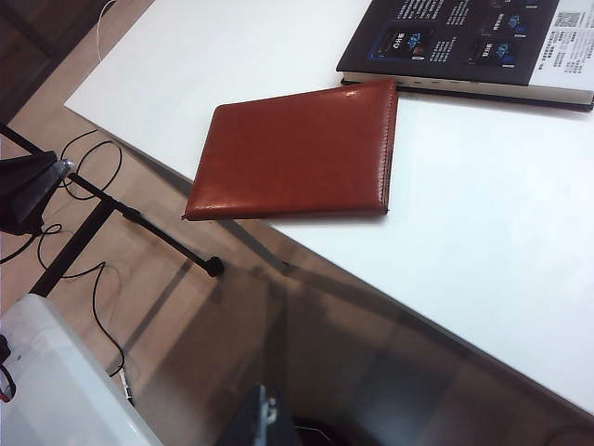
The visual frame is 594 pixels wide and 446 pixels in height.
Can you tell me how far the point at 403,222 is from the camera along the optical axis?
0.378 meters

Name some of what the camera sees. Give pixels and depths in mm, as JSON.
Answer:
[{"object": "red book", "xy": [298, 153], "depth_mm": 431}, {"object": "white box", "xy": [57, 390], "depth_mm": 453}]

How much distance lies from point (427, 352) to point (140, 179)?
127.9 cm

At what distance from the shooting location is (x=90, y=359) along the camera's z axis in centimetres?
47.7

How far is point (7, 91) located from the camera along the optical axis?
2341 millimetres

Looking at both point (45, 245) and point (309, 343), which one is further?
point (45, 245)

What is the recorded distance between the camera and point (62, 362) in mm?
469

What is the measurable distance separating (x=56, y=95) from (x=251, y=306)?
186.2cm

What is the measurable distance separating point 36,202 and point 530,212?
0.443 meters

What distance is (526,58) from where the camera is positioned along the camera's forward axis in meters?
0.375

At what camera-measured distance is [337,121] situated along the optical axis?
0.430 meters

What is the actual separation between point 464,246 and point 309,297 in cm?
87.6

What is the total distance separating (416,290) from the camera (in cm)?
34.7

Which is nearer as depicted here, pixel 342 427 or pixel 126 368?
pixel 342 427

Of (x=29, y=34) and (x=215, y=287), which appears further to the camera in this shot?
(x=29, y=34)

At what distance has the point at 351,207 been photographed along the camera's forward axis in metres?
0.383

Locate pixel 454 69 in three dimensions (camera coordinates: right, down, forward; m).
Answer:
(0.144, -0.144, 0.401)

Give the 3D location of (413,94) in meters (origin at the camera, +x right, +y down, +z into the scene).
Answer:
(0.115, -0.131, 0.436)
